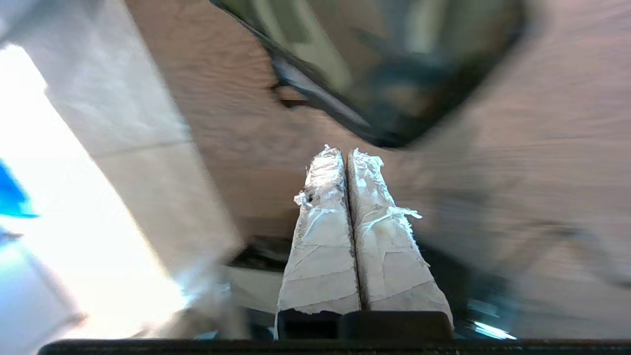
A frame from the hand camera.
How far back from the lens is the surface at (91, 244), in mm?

about 1325 millimetres

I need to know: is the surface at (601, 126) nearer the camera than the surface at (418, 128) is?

no

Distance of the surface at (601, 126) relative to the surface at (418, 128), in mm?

about 261 millimetres

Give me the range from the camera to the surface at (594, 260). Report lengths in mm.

about 503 millimetres

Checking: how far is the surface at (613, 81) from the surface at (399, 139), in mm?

about 271 millimetres

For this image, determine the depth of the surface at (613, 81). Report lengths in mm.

about 383 millimetres

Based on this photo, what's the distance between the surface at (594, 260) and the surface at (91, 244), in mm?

about 1606 millimetres

